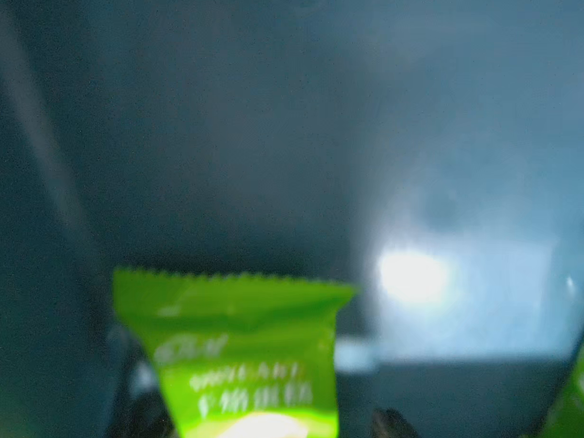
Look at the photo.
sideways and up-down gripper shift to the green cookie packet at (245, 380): Left by 0.4 cm, up by 1.9 cm
